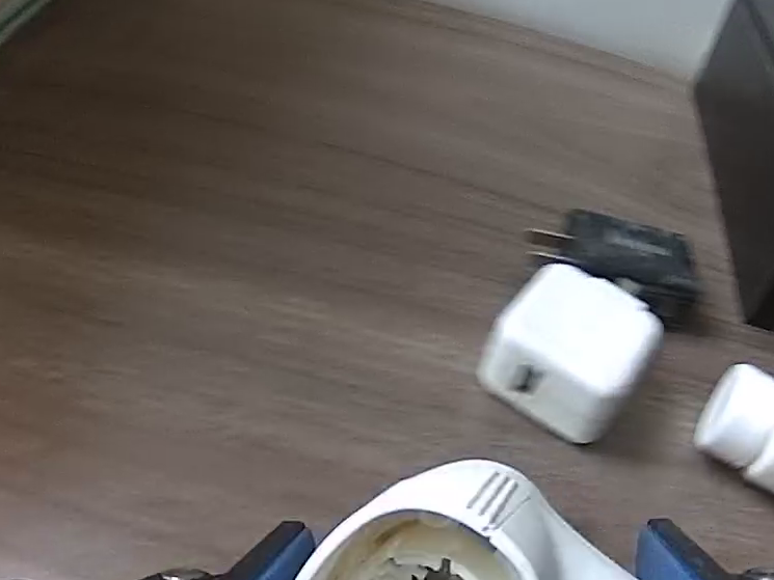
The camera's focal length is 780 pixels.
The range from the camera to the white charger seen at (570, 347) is 21 cm.
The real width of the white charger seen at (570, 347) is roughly 4 cm.
